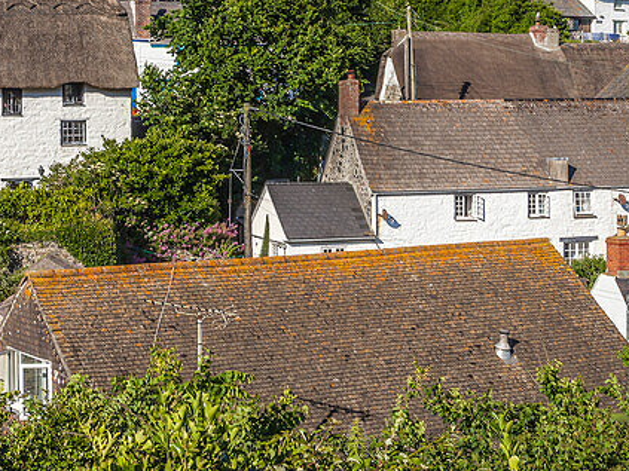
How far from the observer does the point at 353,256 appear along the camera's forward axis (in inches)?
782

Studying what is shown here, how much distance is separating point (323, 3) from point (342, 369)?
24294 millimetres

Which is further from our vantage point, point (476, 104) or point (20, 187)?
point (476, 104)

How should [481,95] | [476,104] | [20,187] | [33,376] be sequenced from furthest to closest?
[481,95] → [476,104] → [20,187] → [33,376]

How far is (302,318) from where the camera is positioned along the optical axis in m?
18.1

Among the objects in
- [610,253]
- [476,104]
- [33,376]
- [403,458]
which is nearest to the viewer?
[403,458]

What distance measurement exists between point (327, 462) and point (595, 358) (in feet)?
41.7

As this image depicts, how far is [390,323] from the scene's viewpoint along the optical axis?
18.5 metres

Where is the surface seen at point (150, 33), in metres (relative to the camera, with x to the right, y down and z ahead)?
(-5.91, -7.31, 37.77)

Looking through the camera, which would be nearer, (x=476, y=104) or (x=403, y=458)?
(x=403, y=458)

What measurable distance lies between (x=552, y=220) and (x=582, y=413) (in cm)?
2124

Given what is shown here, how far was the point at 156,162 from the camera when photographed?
30231 mm

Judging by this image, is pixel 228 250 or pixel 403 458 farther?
pixel 228 250

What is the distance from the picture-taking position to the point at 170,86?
32831mm

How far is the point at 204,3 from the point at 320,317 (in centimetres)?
1793

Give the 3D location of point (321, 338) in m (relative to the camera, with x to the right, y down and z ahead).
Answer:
(0.11, 1.68, 17.82)

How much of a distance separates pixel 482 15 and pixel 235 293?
113 feet

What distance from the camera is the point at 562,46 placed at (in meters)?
44.9

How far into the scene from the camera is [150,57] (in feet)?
124

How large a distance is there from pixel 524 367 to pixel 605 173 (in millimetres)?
15945

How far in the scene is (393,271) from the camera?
65.0ft

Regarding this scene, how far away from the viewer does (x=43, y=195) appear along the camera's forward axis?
2810 cm

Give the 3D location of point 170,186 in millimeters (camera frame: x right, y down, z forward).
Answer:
(-4130, -1419, 30269)
